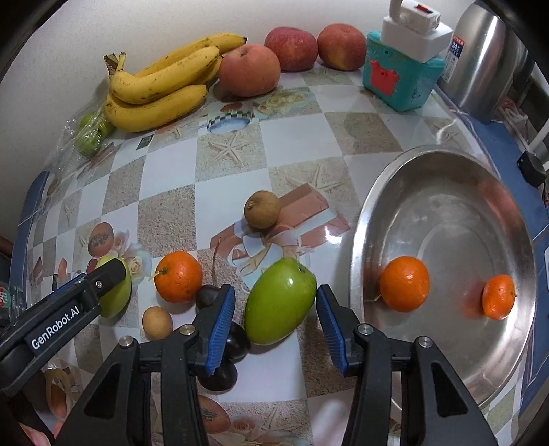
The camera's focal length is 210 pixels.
[request] Depth comparison between the green mango located at x=281, y=297 and the steel bowl located at x=435, y=206: which is farther?
[reply] steel bowl
[request] To pick up the brown fruit located at x=261, y=208, how wide is it across (cm)?
[reply] 2.4
[request] Tell me the distance from the camera to the brown fruit located at x=261, y=208. Use cm.
[reply] 14.0
